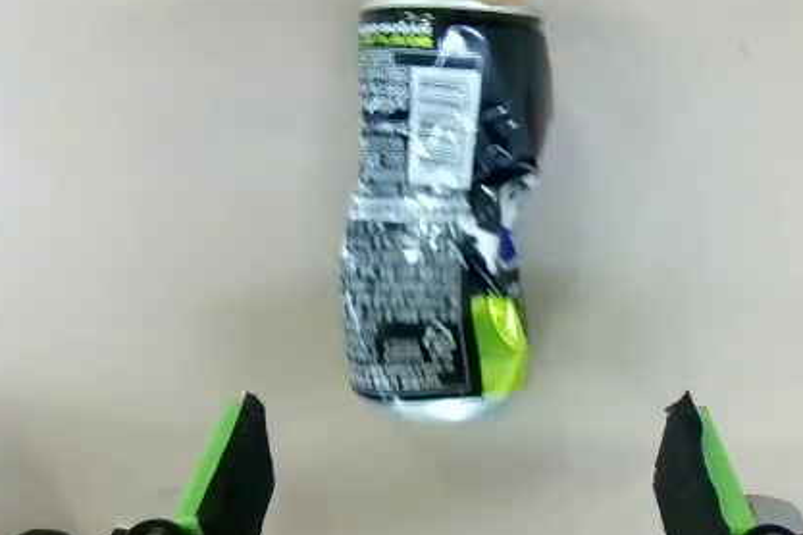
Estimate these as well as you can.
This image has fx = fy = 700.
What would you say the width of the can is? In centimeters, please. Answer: 4.3
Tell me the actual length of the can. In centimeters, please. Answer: 10.3
